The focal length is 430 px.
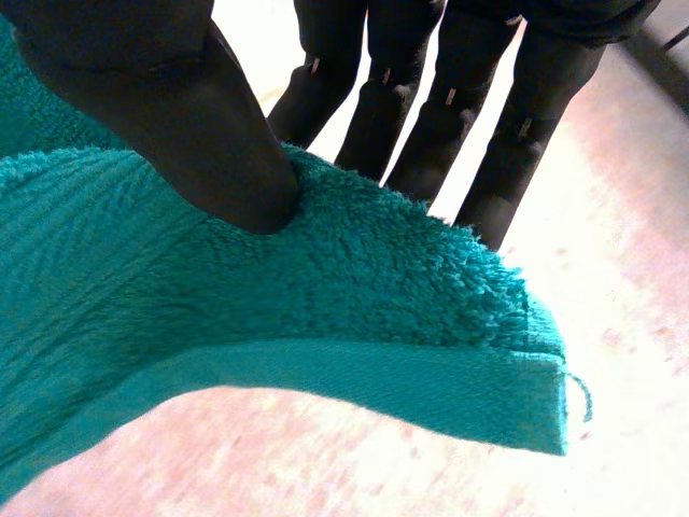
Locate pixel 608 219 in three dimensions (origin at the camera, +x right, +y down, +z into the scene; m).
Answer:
(0.505, -0.067, 0.793)

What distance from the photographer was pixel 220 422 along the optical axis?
1.569 ft

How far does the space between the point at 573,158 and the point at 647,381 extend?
0.424m

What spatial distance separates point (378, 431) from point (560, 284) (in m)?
0.400

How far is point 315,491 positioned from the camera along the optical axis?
1.581ft

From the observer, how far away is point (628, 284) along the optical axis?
2.441ft

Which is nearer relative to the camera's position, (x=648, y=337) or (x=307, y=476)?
(x=307, y=476)

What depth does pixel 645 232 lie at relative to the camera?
0.809 meters

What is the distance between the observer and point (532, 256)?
0.707 metres

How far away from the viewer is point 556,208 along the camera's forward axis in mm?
765

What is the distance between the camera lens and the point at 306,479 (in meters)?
0.483

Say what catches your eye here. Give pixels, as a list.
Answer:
- towel [324, 312]

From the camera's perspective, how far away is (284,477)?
0.477m

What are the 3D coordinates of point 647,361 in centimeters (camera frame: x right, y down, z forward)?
(50.4, 17.5, 69.0)

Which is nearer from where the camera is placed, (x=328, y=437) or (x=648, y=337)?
(x=328, y=437)

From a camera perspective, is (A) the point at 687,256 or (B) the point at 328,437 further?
(A) the point at 687,256

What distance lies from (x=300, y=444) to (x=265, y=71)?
1.688 feet

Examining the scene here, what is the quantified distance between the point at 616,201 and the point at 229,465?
2.685ft
